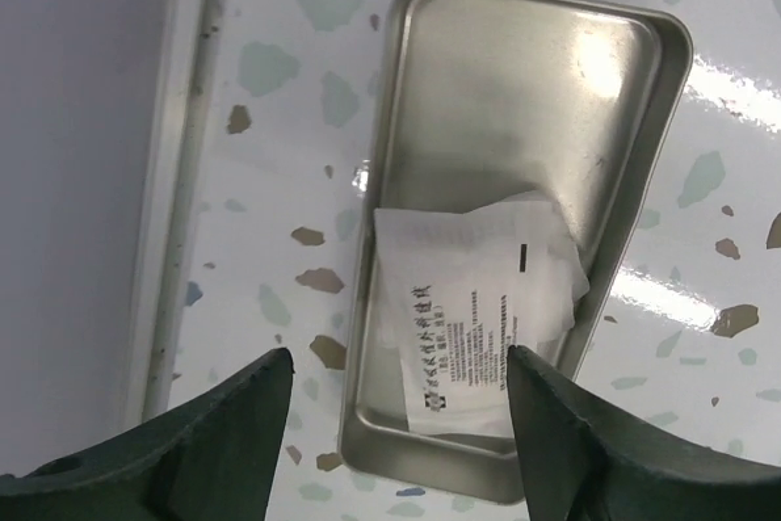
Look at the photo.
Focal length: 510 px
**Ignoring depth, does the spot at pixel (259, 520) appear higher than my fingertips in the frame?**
No

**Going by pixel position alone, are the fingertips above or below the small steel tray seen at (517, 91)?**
Below

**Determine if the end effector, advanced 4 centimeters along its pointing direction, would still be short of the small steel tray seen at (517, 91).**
Yes

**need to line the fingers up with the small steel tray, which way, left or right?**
right

